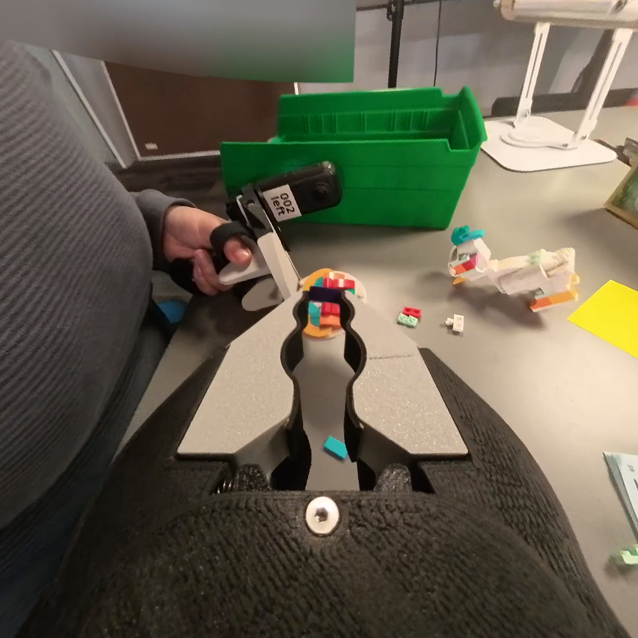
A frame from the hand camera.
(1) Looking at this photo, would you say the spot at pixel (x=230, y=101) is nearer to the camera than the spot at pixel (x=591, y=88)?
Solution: No
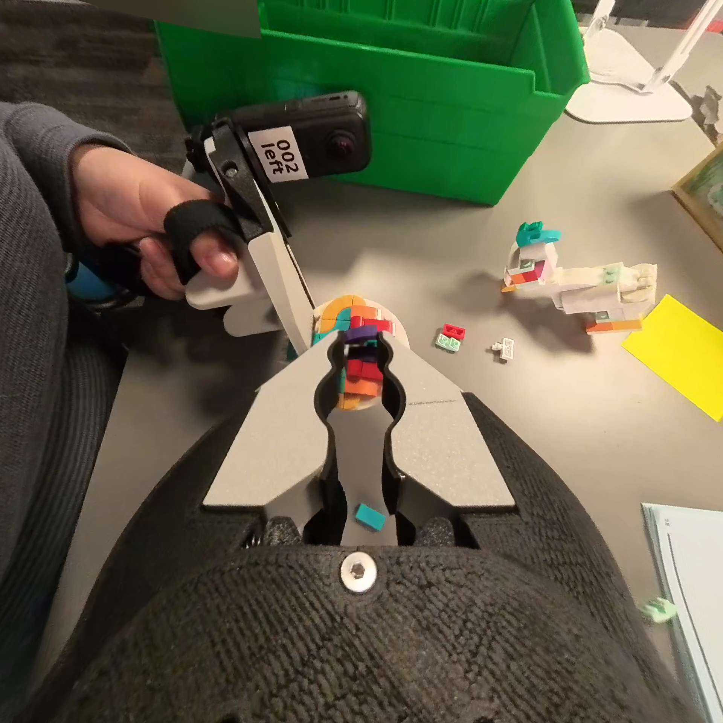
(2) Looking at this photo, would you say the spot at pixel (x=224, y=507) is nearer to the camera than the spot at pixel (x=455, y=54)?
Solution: Yes
